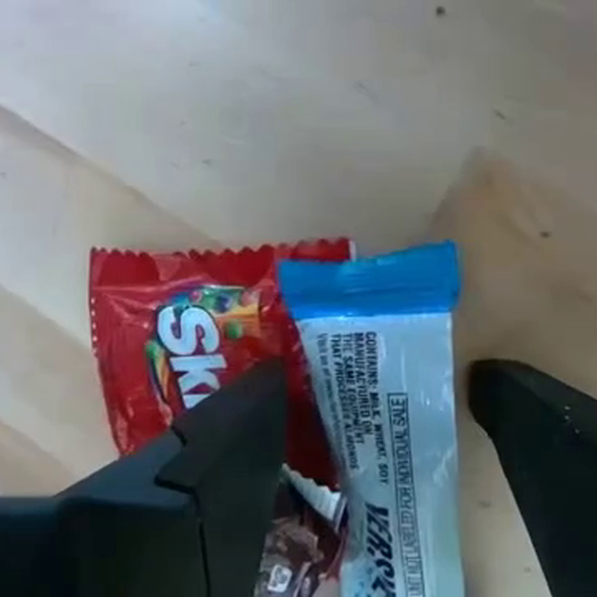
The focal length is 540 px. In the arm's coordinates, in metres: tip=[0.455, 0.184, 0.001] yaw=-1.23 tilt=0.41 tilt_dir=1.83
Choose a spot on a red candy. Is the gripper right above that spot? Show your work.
Red candy: at (191, 320)
Spot straight below the gripper: (403, 385)
Offset right in the image ≈ -0.047 m
Offset up in the image ≈ 0.009 m
Image right, in the arm's axes = (cos(yaw), sin(yaw)) = (cos(-1.23), sin(-1.23)) = (0.334, -0.942)
Image up, in the arm's axes = (-sin(yaw), cos(yaw)) = (0.942, 0.334)
Move = offset right × image right + offset up × image up = -0.047 × (0.334, -0.942) + 0.009 × (0.942, 0.334) = (-0.007, 0.047) m
Target = tip + move = (0.455, 0.184) + (-0.007, 0.047) = (0.448, 0.231) m
Length of the move = √((-0.007)² + 0.047²) = 0.048 m
Lined up (within 0.02 m)? 0.048 ≥ 0.02, so no
